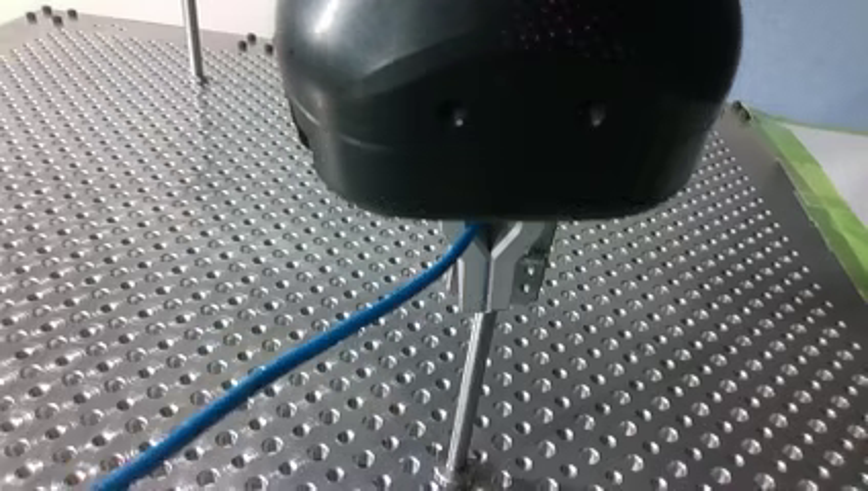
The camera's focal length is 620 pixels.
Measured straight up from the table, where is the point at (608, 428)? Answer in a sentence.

It's 0 mm up.

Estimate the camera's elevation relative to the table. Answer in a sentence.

The camera is at 228 mm.

